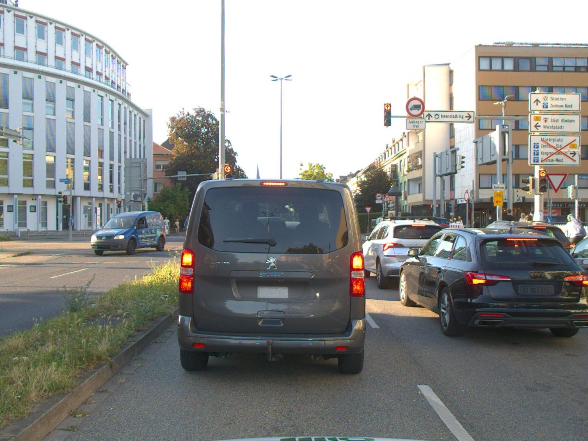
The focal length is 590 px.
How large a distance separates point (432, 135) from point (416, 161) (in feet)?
22.8

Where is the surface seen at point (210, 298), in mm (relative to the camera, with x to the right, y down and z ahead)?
(-782, 698, 5537)

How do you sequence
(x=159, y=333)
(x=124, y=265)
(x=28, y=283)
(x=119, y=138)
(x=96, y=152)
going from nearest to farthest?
(x=159, y=333) < (x=28, y=283) < (x=124, y=265) < (x=96, y=152) < (x=119, y=138)

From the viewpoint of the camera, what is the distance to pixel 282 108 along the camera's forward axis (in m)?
56.2

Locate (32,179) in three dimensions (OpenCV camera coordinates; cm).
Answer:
(-2614, -395, 5943)

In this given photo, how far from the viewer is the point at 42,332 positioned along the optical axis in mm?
6989

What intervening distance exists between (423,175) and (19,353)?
210ft

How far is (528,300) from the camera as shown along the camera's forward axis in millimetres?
7270

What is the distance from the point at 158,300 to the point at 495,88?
186 feet

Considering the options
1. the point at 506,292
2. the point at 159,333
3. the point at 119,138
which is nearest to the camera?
the point at 506,292

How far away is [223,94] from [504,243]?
15267 mm

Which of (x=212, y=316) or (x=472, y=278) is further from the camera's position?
(x=472, y=278)

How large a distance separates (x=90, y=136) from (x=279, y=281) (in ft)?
213

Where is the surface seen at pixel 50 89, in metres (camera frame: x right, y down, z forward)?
(-25.01, -12.80, 60.95)

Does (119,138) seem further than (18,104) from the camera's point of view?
Yes

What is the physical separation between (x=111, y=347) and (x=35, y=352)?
744mm

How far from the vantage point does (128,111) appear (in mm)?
76079

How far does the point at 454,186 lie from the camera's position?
2575 inches

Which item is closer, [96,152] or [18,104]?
[18,104]

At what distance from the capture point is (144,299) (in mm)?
9712

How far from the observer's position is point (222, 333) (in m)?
5.52

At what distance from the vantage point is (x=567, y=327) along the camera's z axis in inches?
312

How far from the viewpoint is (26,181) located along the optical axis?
208 feet
